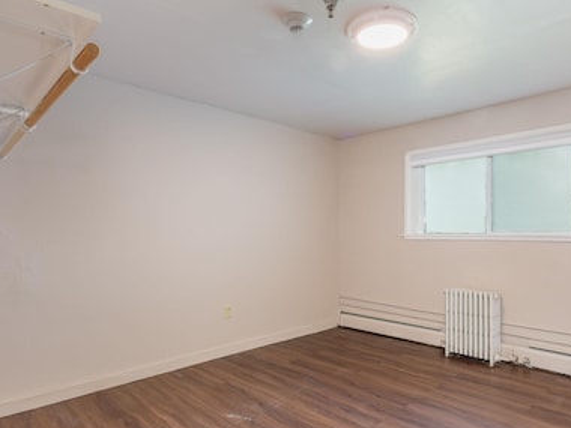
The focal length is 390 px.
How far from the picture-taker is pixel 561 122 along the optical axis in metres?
3.01

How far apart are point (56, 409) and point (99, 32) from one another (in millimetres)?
2417

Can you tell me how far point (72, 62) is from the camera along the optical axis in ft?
4.27

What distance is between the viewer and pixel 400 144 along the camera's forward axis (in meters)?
4.22

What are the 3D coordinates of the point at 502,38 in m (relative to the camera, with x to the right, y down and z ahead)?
(1.32, -1.06, 2.28)

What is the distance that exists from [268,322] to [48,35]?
131 inches

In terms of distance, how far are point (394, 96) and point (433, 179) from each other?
46.9 inches

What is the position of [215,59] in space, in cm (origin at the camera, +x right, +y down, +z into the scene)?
(-45, -103, 272)

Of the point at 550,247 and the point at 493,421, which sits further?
the point at 550,247

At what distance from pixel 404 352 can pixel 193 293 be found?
2096 millimetres

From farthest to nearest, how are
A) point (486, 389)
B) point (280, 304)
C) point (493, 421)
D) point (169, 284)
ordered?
1. point (280, 304)
2. point (169, 284)
3. point (486, 389)
4. point (493, 421)

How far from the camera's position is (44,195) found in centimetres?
285

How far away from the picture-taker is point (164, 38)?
2.48 metres

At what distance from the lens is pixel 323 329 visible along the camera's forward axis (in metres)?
4.54

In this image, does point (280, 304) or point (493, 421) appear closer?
point (493, 421)

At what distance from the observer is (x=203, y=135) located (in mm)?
3656

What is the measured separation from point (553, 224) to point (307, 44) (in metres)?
2.53

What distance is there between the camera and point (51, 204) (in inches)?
114

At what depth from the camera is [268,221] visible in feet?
13.5

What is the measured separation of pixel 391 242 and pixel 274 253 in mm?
1319

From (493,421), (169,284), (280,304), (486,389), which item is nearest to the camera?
(493,421)

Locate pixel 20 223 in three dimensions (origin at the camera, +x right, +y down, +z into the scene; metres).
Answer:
(-1.73, 0.07, 2.76)

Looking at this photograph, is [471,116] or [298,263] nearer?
[471,116]
